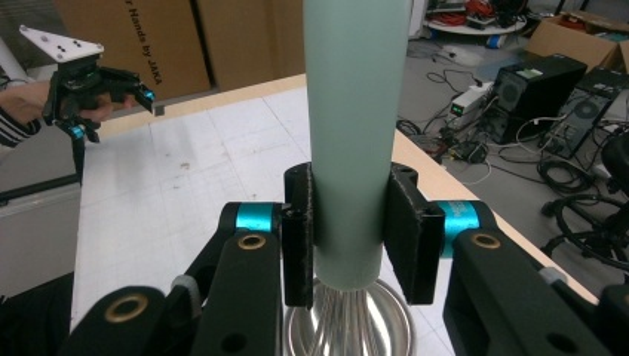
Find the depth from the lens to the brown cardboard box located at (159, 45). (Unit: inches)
Depth: 74.2 in.

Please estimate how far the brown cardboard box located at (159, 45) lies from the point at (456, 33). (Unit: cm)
About 229.4 cm.

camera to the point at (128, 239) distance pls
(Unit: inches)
The point at (128, 239) sits about 18.2 in away.

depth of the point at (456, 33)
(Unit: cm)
I'd say 269.4 cm.

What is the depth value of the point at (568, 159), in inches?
Close to 60.5 in.

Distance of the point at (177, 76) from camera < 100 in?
Yes

